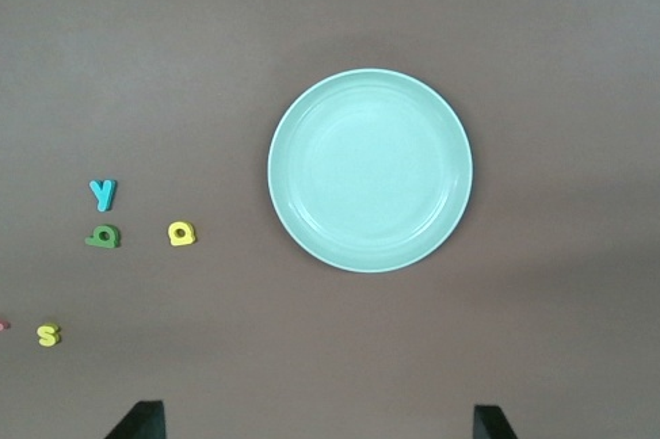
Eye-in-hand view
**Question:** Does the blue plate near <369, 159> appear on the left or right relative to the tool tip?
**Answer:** Right

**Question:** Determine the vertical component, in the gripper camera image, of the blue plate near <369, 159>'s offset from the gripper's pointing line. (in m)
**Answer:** 0.084 metres up

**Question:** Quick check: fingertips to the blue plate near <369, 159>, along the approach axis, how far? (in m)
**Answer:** 0.374 metres

